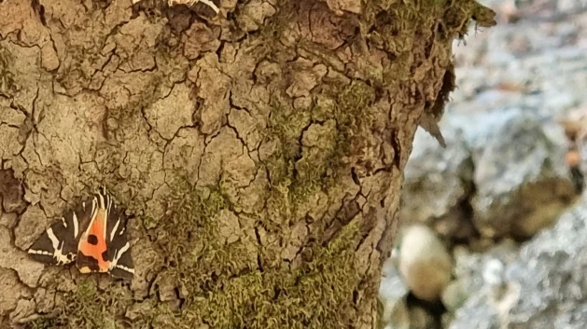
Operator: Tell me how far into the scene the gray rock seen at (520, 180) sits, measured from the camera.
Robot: 78.7cm
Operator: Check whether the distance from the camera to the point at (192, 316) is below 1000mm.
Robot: yes
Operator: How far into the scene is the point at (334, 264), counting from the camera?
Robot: 49.8cm
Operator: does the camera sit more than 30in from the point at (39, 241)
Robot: no
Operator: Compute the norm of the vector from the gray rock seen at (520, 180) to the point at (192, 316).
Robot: 38.4cm
